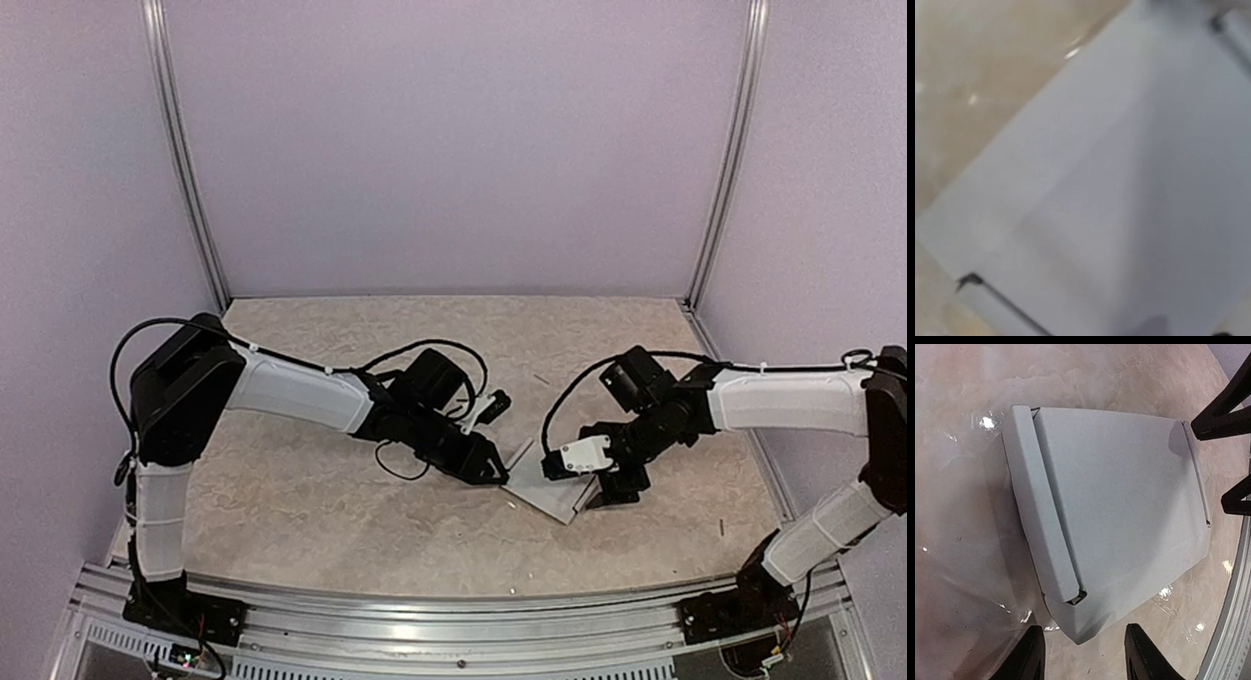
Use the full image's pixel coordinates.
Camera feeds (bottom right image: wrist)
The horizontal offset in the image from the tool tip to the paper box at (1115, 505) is 1.5cm right.
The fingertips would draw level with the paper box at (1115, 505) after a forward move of 3.9cm.
